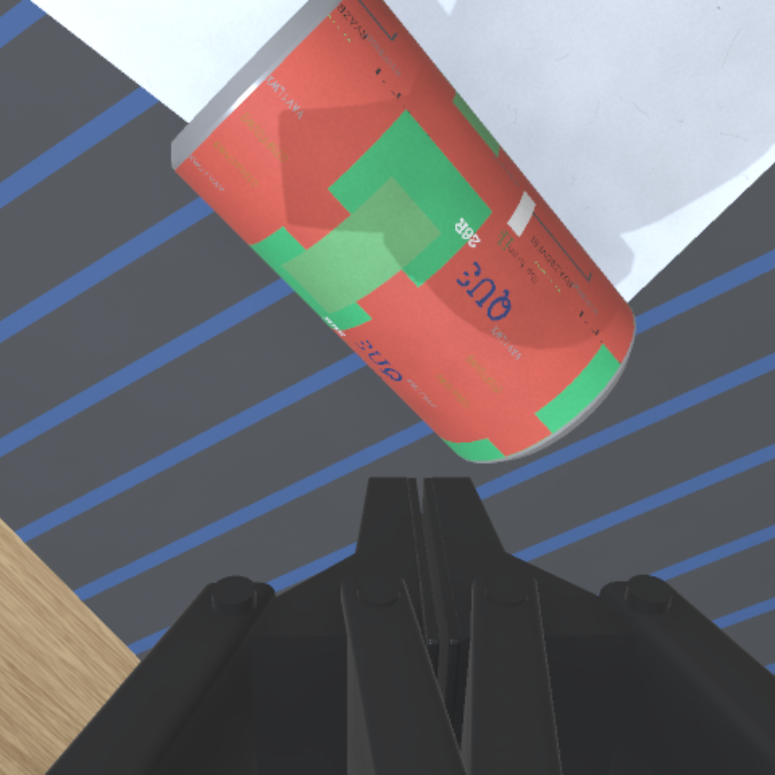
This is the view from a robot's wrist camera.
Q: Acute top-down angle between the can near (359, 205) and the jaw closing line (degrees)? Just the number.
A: 47
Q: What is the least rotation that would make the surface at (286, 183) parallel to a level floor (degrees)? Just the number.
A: 13
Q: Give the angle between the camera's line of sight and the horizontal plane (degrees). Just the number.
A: 62
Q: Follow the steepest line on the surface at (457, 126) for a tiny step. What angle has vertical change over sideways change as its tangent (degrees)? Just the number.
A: 62
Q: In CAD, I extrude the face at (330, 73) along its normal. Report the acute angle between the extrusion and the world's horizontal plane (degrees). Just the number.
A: 61
